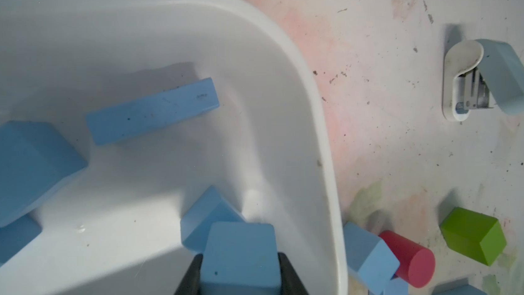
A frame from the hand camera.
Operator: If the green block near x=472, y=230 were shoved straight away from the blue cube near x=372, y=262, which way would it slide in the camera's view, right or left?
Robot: Right.
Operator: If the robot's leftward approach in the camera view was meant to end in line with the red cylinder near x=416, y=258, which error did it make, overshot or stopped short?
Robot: Overshot.
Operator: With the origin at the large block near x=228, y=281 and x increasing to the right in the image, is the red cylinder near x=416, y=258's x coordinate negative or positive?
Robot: Positive.
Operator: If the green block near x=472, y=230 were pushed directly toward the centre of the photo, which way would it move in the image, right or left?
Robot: Left.
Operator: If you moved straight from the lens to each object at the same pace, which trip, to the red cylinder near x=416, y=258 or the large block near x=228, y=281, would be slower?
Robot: The red cylinder.
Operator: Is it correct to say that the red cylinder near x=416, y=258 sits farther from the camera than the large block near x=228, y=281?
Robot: Yes.
